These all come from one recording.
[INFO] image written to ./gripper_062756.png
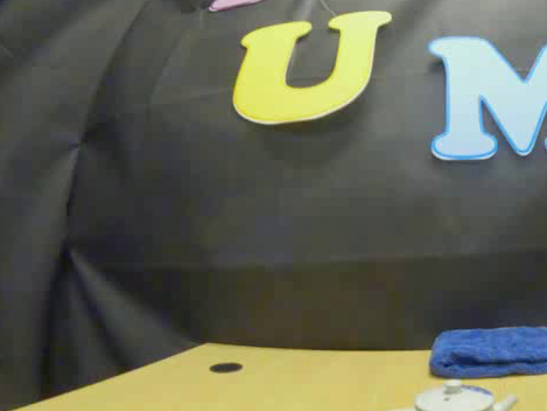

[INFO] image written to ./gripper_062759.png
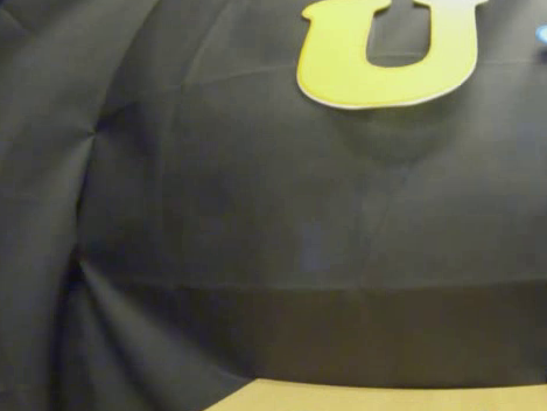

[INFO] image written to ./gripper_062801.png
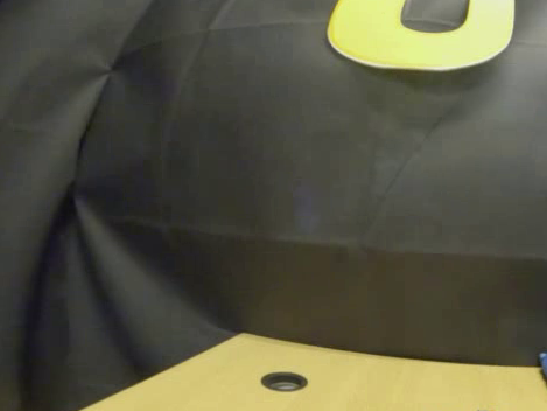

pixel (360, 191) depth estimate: 0.54 meters
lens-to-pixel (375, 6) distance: 0.57 meters
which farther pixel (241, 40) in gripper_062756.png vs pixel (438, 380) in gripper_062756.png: pixel (241, 40) in gripper_062756.png
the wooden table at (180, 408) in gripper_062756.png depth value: 0.42 meters
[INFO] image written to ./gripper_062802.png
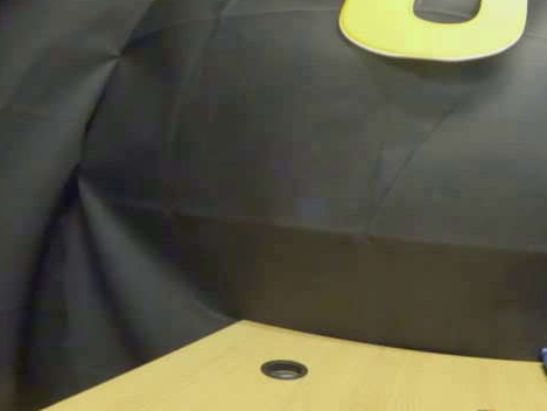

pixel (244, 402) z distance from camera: 0.34 meters
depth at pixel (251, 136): 0.62 meters
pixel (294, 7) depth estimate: 0.62 meters
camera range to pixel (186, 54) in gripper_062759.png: 0.81 meters
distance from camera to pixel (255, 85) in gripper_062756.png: 0.83 meters
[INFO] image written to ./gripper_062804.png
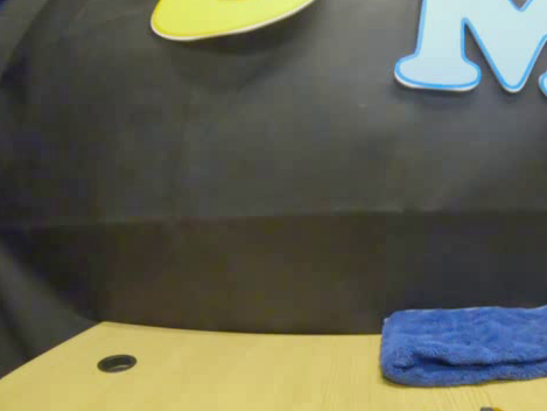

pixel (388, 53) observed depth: 0.49 meters
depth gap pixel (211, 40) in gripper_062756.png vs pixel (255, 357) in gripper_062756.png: 0.27 meters
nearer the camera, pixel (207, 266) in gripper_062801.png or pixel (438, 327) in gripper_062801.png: pixel (438, 327) in gripper_062801.png
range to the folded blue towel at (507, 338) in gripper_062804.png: 0.34 meters
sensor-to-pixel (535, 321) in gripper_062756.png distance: 0.52 meters
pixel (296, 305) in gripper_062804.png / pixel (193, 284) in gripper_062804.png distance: 0.17 meters
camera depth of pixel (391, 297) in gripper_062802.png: 0.51 meters
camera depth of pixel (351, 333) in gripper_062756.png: 0.66 meters
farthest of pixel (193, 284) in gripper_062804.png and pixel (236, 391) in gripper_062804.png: pixel (193, 284) in gripper_062804.png
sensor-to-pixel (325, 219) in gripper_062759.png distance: 0.58 meters
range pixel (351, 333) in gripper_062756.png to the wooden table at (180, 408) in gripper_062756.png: 0.38 meters
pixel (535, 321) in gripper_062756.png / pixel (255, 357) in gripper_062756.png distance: 0.54 meters
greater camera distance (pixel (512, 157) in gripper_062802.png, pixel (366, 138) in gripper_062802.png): pixel (366, 138) in gripper_062802.png
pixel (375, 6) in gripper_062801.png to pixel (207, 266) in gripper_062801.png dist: 0.58 meters
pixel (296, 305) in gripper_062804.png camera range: 0.53 meters
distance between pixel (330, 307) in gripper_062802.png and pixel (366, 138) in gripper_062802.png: 0.30 meters
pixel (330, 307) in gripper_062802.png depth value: 0.56 meters
